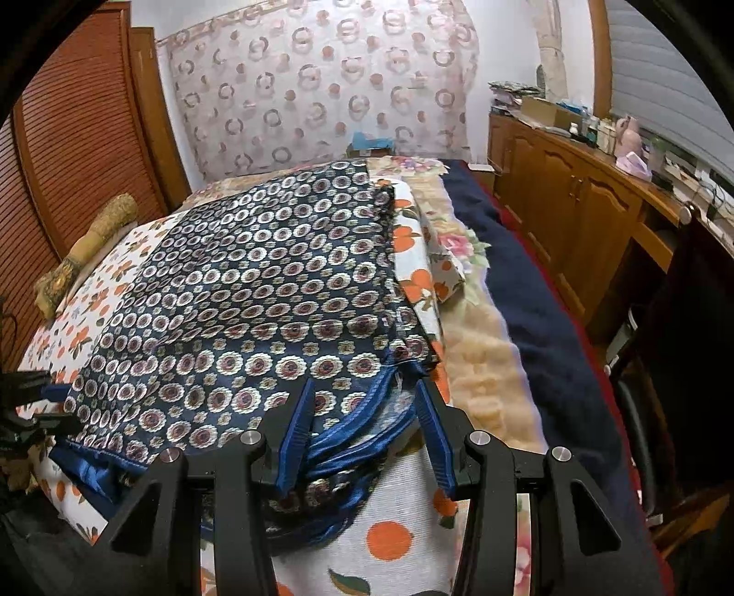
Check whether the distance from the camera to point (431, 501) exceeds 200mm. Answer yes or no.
No.
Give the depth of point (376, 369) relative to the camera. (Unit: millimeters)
About 137mm.
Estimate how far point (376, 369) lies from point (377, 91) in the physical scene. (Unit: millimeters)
About 2014mm.
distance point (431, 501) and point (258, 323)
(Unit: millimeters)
About 138mm.
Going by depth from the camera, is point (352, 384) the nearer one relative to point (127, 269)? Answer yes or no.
Yes.
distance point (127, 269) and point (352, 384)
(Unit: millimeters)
About 397mm.
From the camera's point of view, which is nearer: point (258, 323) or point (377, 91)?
Point (258, 323).
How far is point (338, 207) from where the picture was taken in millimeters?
About 237mm.
